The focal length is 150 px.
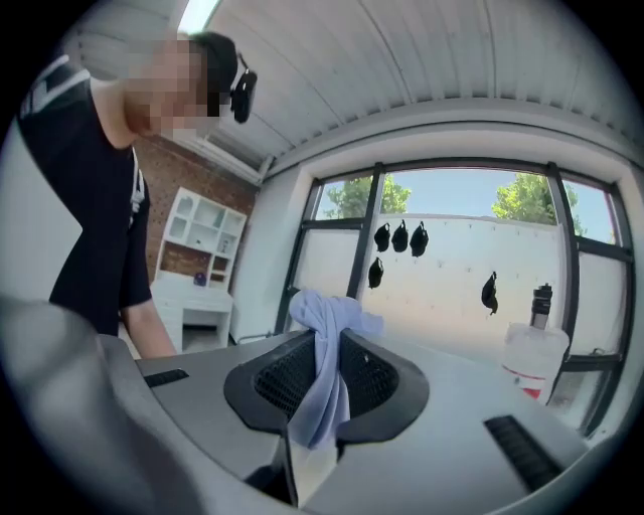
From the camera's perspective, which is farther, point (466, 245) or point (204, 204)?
point (204, 204)

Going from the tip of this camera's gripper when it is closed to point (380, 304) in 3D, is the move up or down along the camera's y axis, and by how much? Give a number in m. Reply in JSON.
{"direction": "down", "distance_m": 0.335}

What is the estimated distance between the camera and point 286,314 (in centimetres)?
185.4

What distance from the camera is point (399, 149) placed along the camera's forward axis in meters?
1.159

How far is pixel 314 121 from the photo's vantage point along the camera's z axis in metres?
1.343

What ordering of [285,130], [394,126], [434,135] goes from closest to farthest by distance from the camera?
[434,135] → [394,126] → [285,130]

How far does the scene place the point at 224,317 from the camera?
182.2cm

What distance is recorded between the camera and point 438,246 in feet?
3.344

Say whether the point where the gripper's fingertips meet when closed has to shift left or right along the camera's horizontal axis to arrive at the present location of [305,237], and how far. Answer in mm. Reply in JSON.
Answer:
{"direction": "left", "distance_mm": 303}

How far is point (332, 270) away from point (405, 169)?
1.245 meters

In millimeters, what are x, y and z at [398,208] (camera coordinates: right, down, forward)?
(624, -441, 1281)

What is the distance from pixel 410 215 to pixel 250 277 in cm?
202.6

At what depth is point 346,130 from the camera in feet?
4.186

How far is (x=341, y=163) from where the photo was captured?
1.578m

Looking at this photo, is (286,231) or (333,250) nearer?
(333,250)

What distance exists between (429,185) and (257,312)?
2235 millimetres

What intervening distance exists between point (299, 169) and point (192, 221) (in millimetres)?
1555

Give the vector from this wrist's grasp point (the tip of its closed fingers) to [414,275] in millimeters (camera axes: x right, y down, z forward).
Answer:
(655, 86, 983)

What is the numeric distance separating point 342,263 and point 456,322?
1.066m

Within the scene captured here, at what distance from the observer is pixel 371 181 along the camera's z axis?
4.919ft

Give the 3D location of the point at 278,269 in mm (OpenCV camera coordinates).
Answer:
(-618, 142, 1756)

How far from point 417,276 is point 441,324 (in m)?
0.399

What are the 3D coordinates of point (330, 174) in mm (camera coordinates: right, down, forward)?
(5, -1072, 1831)

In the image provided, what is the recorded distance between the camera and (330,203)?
181.8cm

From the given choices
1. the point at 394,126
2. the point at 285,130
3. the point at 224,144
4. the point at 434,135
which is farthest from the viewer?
the point at 224,144

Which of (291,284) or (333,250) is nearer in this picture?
(333,250)

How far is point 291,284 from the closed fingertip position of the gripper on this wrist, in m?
1.792
